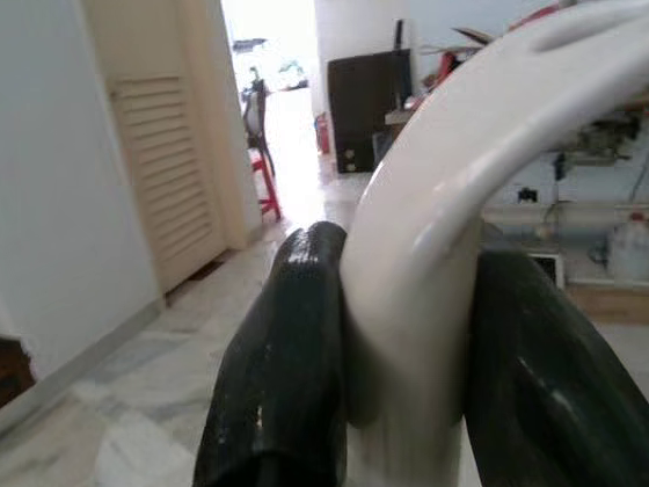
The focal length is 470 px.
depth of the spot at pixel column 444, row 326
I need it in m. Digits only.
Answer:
0.065
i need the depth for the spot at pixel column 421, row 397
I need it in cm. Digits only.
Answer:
7.1
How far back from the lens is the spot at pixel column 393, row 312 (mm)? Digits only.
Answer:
64
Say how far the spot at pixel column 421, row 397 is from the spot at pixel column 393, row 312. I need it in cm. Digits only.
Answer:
1.7
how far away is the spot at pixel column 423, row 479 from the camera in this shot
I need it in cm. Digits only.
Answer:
8.4
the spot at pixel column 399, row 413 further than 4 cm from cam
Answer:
yes
